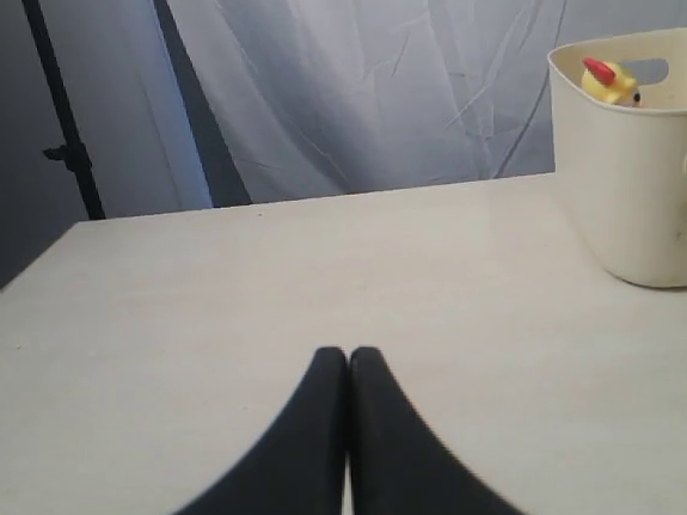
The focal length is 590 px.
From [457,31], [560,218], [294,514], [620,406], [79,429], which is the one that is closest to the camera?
[294,514]

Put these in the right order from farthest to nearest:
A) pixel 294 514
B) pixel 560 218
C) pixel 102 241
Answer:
pixel 102 241, pixel 560 218, pixel 294 514

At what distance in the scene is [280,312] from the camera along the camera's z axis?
1.651ft

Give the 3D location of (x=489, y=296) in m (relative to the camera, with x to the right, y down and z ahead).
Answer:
(0.118, 0.032, 0.480)

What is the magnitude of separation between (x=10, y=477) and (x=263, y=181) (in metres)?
0.680

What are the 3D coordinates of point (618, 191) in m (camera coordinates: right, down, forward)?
(0.202, -0.049, 0.434)

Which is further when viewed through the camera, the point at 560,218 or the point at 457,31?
the point at 457,31

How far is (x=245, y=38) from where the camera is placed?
0.839 meters

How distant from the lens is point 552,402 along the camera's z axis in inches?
14.72

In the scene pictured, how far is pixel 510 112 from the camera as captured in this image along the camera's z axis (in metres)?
0.796

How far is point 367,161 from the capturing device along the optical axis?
89.4 cm

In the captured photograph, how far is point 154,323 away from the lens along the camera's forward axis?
518 mm

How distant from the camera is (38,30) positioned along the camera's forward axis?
74.5 cm

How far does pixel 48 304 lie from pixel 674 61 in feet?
2.173

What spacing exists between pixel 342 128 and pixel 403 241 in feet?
1.146

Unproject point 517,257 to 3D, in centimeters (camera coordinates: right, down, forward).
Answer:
(15.5, 0.0, 52.6)

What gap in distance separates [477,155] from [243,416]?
566mm

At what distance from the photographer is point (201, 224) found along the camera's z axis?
27.24 inches

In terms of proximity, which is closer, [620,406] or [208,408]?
[620,406]

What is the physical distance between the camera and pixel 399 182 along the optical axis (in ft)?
2.940

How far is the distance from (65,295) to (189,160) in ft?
1.779

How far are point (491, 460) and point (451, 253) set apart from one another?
0.239m

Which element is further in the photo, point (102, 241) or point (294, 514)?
point (102, 241)
